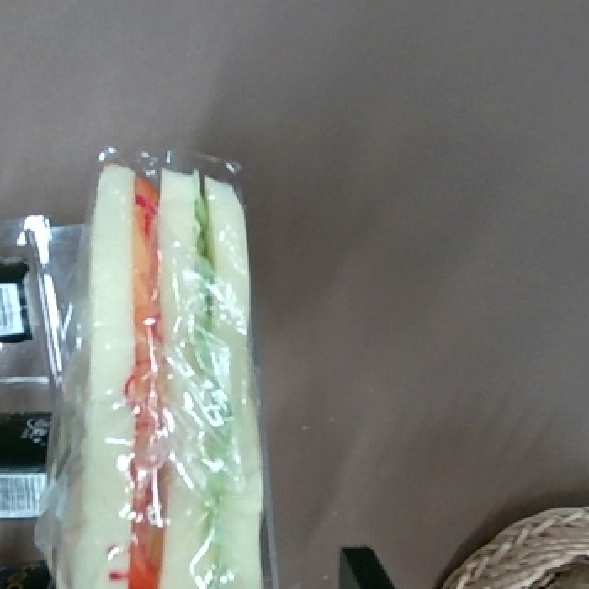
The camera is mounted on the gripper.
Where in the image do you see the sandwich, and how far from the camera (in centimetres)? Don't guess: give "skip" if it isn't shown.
(160, 466), 16.4 cm
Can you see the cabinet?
No.
